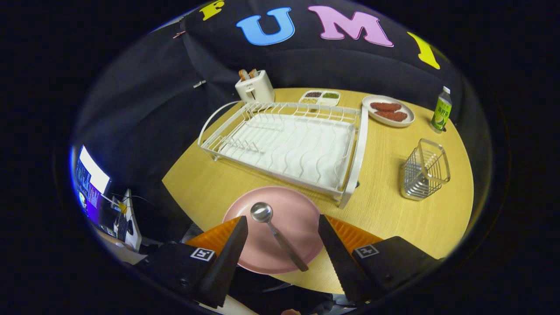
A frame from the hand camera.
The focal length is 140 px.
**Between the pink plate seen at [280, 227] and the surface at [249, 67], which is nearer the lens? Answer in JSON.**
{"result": "pink plate seen at [280, 227]"}

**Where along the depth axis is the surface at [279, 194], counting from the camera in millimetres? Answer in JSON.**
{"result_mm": 271}

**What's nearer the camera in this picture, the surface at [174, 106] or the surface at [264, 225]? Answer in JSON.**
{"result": "surface at [264, 225]"}

